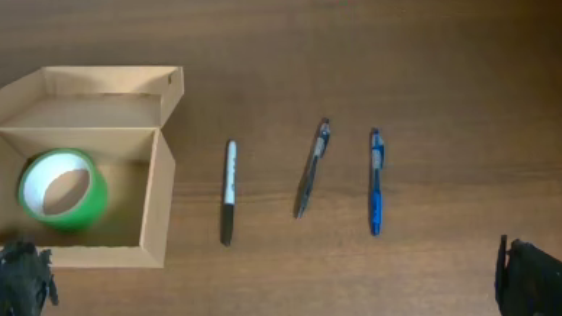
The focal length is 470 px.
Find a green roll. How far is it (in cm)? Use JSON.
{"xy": [61, 161], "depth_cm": 58.2}
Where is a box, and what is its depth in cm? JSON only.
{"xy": [93, 109], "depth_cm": 59.6}
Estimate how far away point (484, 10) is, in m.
0.751
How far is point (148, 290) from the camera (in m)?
0.536
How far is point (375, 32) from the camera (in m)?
0.728
